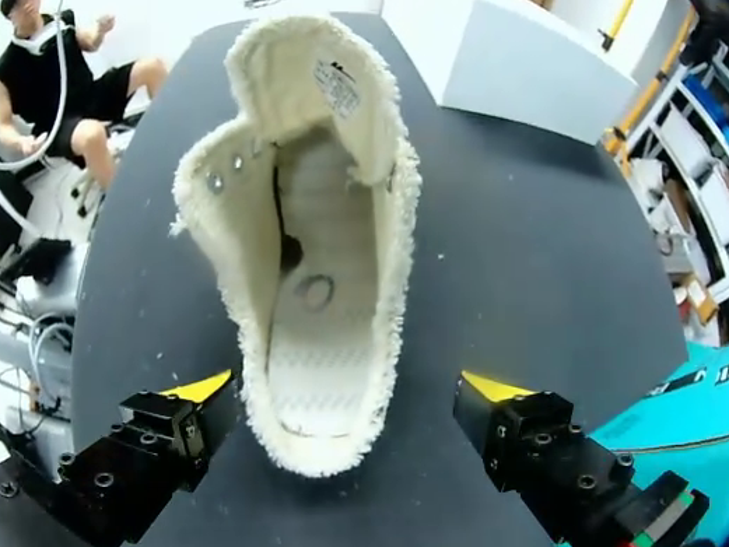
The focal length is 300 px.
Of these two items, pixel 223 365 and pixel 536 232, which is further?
pixel 536 232

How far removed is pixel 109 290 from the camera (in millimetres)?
164

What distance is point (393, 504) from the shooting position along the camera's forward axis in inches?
5.29

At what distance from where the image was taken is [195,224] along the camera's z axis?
0.098m

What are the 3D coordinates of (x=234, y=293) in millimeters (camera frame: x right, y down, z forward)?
(-54, 8, 115)

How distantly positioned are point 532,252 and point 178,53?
168.9cm

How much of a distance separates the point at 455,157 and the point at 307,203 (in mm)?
149

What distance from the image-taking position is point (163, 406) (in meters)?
0.065

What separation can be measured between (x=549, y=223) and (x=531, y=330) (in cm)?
11.4

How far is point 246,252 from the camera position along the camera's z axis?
0.423 ft

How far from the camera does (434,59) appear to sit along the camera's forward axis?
0.908ft

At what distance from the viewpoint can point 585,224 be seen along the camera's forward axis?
24.9 centimetres

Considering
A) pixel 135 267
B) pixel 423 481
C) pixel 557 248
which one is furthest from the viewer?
pixel 557 248

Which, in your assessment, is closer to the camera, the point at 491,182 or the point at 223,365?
the point at 223,365

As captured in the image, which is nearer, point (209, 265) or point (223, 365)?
point (223, 365)

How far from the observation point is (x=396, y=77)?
1.021ft

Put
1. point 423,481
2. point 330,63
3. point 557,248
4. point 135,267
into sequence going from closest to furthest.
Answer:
point 330,63 → point 423,481 → point 135,267 → point 557,248

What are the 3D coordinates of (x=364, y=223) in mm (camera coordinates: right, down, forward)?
(0, -34, 199)

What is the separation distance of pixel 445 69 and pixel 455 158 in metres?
0.115

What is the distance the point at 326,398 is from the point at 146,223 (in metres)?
0.195

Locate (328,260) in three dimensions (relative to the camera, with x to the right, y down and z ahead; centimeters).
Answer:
(-2.3, -0.8, 18.4)

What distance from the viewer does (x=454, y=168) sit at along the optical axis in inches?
9.76

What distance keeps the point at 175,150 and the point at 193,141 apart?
0.020 metres
